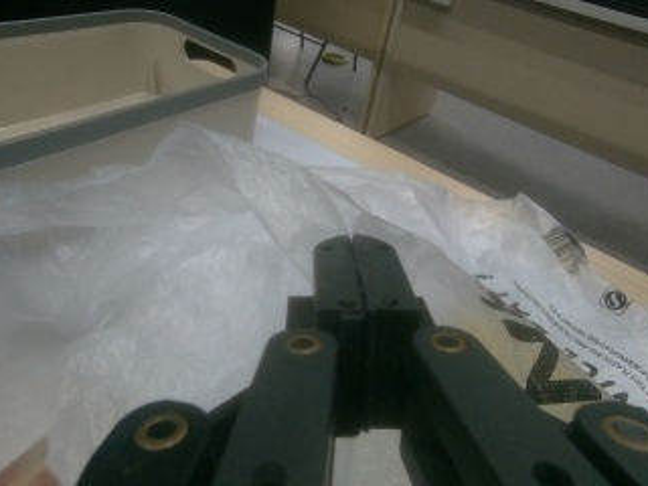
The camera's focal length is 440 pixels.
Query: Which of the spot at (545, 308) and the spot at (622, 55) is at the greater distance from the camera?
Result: The spot at (622, 55)
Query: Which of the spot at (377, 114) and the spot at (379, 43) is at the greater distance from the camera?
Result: The spot at (377, 114)
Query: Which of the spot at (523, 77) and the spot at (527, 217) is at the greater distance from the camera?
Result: The spot at (523, 77)
